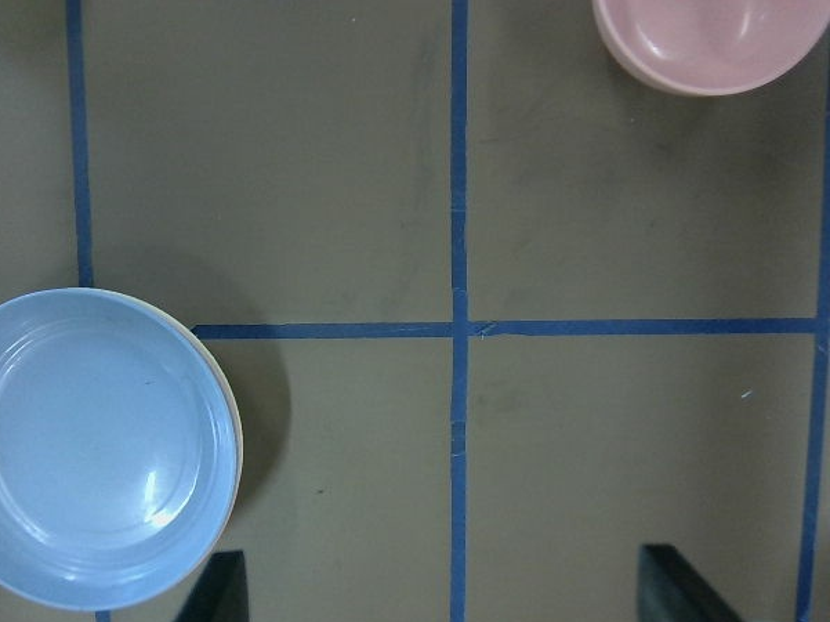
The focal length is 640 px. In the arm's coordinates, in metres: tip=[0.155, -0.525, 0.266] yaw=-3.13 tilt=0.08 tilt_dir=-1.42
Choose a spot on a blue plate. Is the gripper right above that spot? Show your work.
Blue plate: pixel (94, 423)
Where the gripper would land: (415, 405)
Gap right in the image ≈ -0.213 m
Gap up in the image ≈ -0.008 m
Image right, in the arm's axes = (cos(yaw), sin(yaw)) = (cos(-3.13), sin(-3.13)) = (-1.000, -0.012)
Image up, in the arm's axes = (-sin(yaw), cos(yaw)) = (0.012, -1.000)
Move = gap right × image right + gap up × image up = -0.213 × (-1.000, -0.012) + (-0.008) × (0.012, -1.000) = (0.213, 0.011) m
New position = tip + move = (0.155, -0.525) + (0.213, 0.011) = (0.368, -0.514) m
Distance to move = √(0.213² + 0.011²) = 0.213 m
Lined up (within 0.02 m)? 0.213 ≥ 0.02, so no
